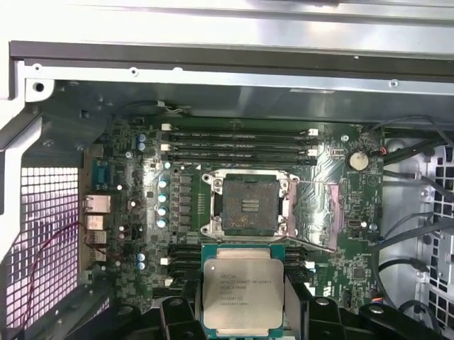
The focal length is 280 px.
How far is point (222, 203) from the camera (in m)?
0.299
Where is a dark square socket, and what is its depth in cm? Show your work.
Location: (249, 205)
Edges: (222, 205), (278, 205)
Size in the image = 278 - 222 = 56 px
Actual size ~ 5.9 cm
Distance from the camera = focal length * actual size / size in the image = 280 * 5.9 / 56 = 29.5 cm
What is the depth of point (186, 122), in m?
0.296
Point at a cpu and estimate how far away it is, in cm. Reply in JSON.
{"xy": [243, 295], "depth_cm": 14.5}
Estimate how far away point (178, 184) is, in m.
0.298
